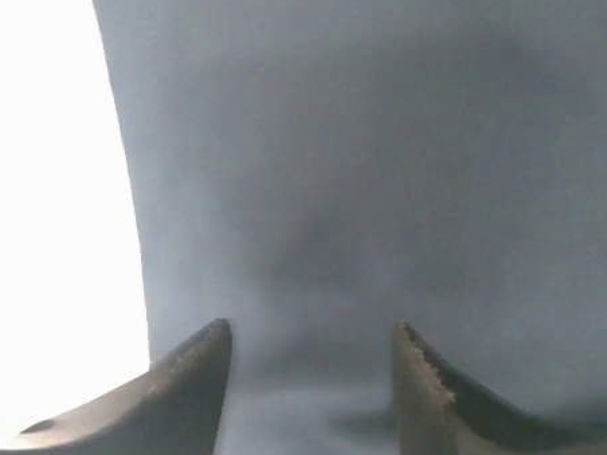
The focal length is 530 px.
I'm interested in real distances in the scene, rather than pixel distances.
Please compute the straight-line distance between the spot at (57, 181) and the spot at (297, 444).
Answer: I get 12.4 cm.
From where the camera stands, is the spot at (344, 126) or the spot at (57, 181) closer?
Answer: The spot at (344, 126) is closest.
What distance separates the spot at (571, 274) from the spot at (74, 396)?
Answer: I'd say 18.4 cm.
Which is the closer of the two, the spot at (571, 274) or the spot at (378, 447)?
Answer: That would be the spot at (571, 274).
Camera-to-spot at (449, 228) range?
Answer: Around 14.9 cm.
How far apart are the spot at (344, 126) and the spot at (449, 228) in real space, point to point?
Answer: roughly 4.1 cm
Looking at this photo, what's the depth of the spot at (297, 444)?
Answer: Depth: 19.5 cm.
